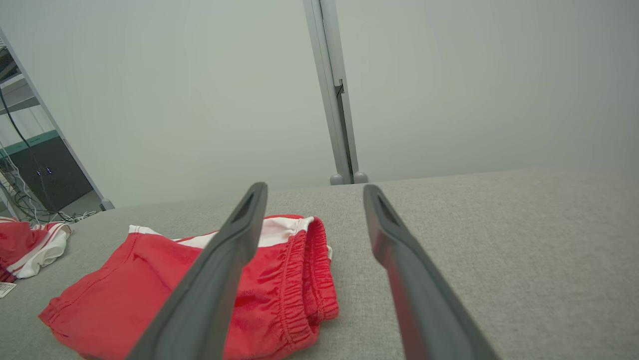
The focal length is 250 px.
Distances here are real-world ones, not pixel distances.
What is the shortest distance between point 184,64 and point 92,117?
433 millimetres

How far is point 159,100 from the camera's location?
706mm

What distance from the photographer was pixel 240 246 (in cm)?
7.8

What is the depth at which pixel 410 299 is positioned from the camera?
0.203ft

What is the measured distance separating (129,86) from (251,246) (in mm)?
870

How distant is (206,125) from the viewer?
715mm

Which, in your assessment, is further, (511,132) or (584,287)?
(511,132)

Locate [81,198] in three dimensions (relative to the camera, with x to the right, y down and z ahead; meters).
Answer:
(-1.725, 0.151, 1.714)

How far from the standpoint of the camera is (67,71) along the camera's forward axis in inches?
28.23

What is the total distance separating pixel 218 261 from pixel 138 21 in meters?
0.82

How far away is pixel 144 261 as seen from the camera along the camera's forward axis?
286mm

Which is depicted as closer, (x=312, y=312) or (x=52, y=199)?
(x=312, y=312)

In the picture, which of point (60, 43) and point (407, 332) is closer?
point (407, 332)

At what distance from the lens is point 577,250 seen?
211mm

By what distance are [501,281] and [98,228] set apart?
25.51 inches

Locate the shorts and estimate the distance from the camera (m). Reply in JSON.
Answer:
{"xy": [125, 295], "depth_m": 0.244}

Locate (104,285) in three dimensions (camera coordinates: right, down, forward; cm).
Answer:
(-23.7, 12.0, 26.1)

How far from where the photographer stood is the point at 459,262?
226 millimetres
